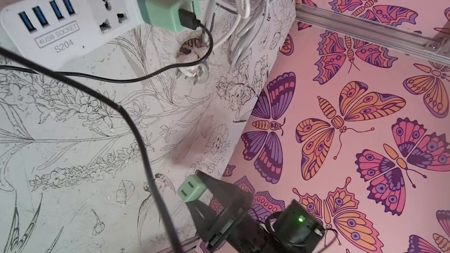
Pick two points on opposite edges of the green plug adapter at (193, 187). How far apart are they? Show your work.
Real size ~ 4.9 cm
Opposite edges: (181, 199), (201, 180)
Size in the image = sqrt((201 - 181)**2 + (199 - 180)**2) = 28 px
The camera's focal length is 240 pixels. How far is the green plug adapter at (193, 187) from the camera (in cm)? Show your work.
Depth = focal length * real size / size in the image = 240 * 4.9 / 28 = 42.0 cm
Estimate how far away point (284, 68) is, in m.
0.757
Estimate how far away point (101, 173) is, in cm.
31.5
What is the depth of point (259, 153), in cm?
74.6
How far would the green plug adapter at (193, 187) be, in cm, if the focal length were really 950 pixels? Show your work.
Depth = focal length * real size / size in the image = 950 * 4.9 / 28 = 166.2 cm
